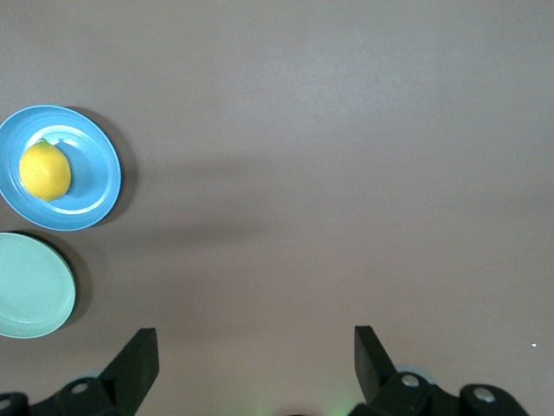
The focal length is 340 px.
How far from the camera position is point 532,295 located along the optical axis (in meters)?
0.618

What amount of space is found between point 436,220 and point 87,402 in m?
0.585

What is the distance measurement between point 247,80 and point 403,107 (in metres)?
0.251

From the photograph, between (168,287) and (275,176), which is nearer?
(275,176)

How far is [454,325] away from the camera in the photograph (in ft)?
2.068

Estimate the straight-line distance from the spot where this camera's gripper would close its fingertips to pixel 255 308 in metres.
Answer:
0.467

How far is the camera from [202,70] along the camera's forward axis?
20.19 inches

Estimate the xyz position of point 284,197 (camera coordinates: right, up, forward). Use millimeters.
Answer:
(9, 20, 564)

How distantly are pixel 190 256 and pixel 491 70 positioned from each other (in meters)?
0.576

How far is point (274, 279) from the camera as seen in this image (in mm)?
600

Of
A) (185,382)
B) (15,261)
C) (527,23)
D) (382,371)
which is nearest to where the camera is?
(382,371)

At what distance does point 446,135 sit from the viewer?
0.543 m

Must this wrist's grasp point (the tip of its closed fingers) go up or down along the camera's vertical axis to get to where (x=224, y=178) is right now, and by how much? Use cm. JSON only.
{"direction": "up", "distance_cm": 11.1}

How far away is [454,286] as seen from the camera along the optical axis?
61.0 cm

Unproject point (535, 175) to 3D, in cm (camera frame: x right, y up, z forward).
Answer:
(43.4, 5.7, 56.2)

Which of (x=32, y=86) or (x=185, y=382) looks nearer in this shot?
(x=32, y=86)

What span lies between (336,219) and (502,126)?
1.012 ft

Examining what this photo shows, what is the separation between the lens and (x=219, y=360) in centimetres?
63.8

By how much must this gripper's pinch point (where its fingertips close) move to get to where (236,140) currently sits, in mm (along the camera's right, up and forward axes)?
(-57, 170, 376)

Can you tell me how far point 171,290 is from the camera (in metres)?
0.602

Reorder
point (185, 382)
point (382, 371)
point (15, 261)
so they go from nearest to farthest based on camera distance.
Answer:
point (382, 371), point (15, 261), point (185, 382)

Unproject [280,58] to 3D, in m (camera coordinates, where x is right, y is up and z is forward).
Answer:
(0.003, 0.230, 0.510)

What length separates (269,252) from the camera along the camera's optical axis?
23.12 inches

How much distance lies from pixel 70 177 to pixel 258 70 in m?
0.337

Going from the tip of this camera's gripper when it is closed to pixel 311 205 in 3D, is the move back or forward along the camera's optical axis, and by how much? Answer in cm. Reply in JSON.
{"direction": "forward", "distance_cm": 40.4}

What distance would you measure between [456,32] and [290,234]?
1.337 feet

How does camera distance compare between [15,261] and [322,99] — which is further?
[15,261]
